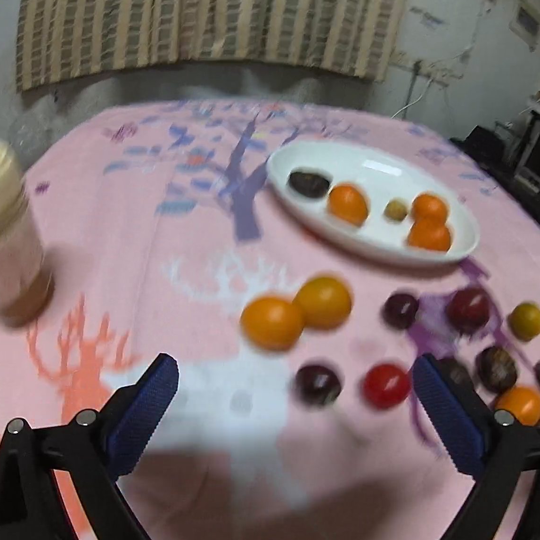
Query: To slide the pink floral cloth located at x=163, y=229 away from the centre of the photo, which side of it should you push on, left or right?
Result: Right.
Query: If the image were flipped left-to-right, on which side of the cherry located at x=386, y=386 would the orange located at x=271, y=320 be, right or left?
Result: Right.
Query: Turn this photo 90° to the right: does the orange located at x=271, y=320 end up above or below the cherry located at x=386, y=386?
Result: Above.
